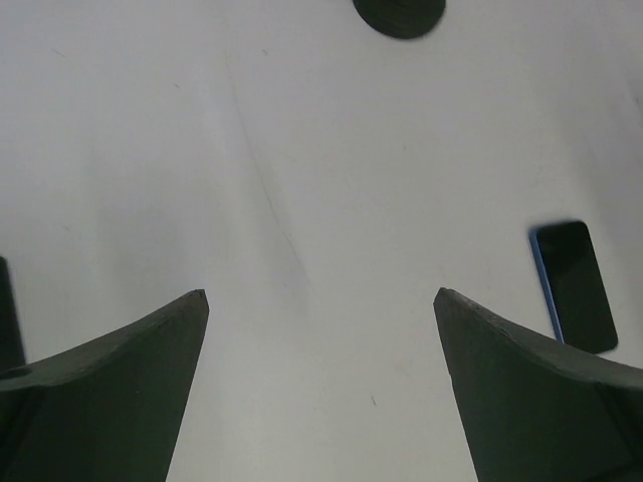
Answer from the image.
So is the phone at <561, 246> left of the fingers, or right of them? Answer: right
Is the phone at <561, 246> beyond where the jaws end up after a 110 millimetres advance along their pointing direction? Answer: Yes
